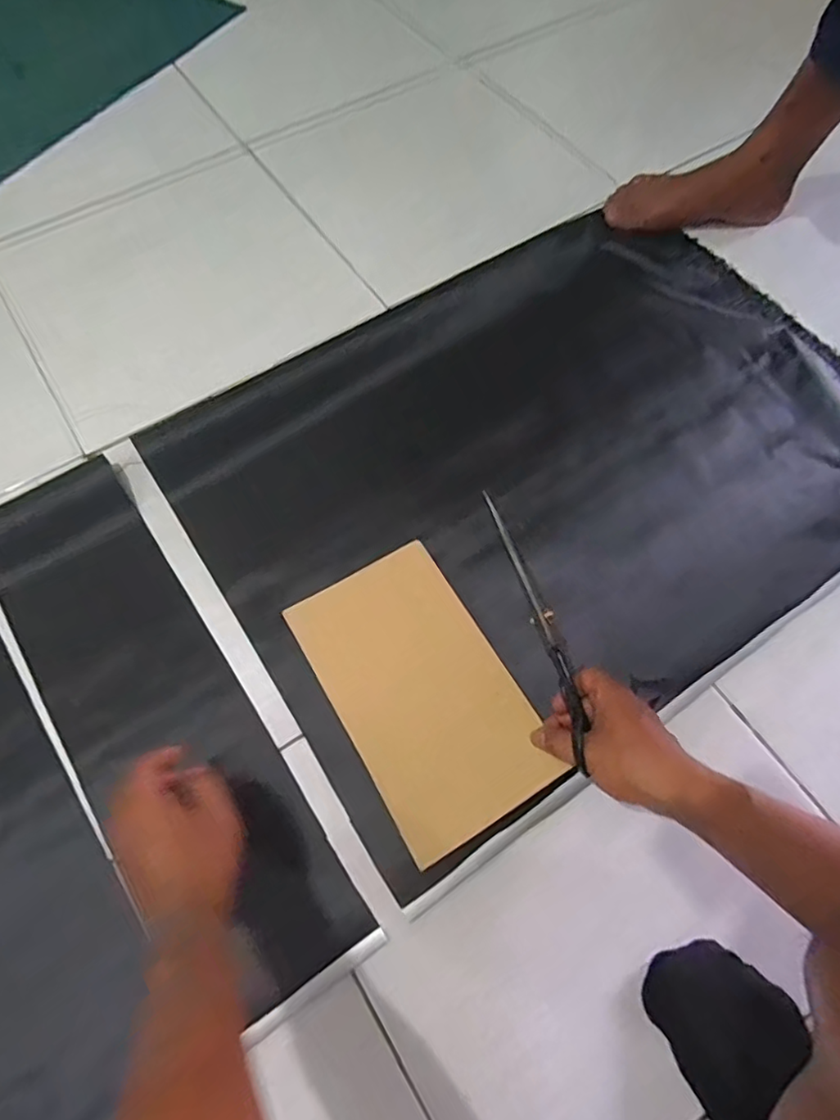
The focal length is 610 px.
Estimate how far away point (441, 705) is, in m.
0.555
